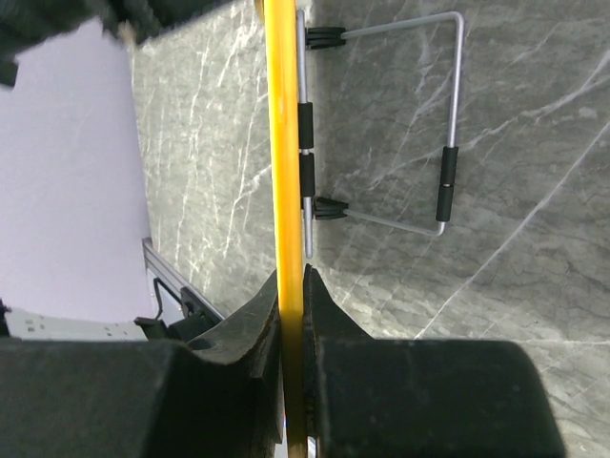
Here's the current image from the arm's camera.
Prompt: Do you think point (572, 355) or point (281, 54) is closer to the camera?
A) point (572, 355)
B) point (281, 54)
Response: B)

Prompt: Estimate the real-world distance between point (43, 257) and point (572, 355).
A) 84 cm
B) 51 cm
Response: A)

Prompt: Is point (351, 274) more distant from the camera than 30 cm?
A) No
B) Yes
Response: B)

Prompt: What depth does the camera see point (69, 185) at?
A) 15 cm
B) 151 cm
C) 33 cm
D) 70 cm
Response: D)

